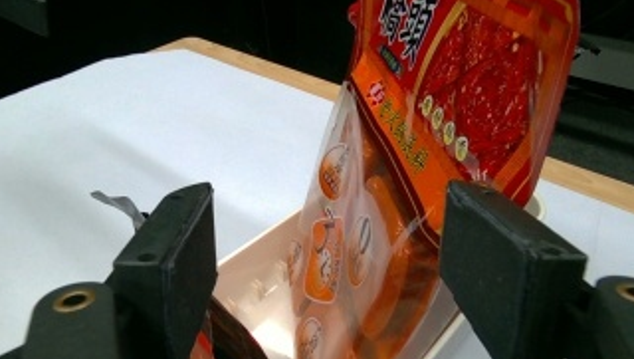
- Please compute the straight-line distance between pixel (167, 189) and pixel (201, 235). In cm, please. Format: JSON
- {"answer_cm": 36.3}
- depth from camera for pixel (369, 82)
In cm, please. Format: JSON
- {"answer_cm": 24.4}
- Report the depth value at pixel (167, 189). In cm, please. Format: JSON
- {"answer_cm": 42.5}
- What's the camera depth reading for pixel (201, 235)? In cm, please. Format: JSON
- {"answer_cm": 8.6}
